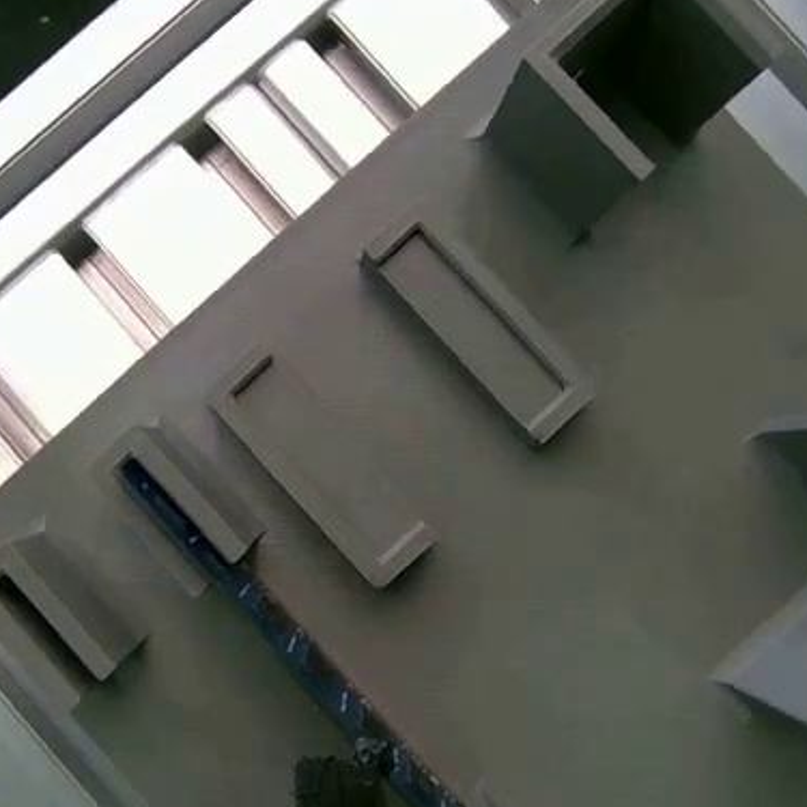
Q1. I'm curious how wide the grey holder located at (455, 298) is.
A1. 1.8 cm.

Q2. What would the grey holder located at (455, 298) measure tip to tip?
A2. 5.6 cm.

